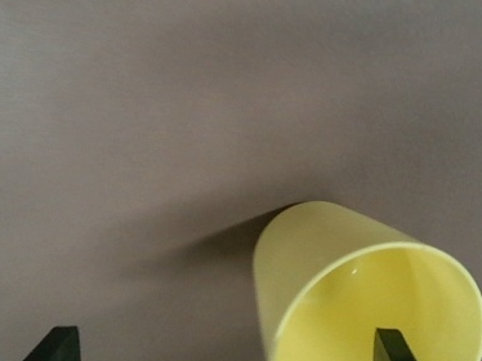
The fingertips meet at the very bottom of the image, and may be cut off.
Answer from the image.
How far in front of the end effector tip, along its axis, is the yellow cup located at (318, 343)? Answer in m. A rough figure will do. Around 0.05m to go.
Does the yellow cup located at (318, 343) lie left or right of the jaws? The answer is right.
